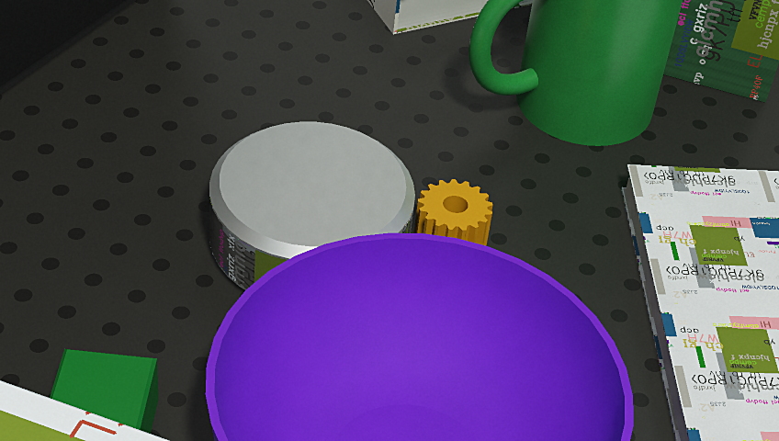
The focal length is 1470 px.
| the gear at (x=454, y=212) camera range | 63.8 cm |
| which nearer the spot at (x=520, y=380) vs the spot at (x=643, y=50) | the spot at (x=520, y=380) |
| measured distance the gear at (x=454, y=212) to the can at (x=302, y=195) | 7.5 cm |
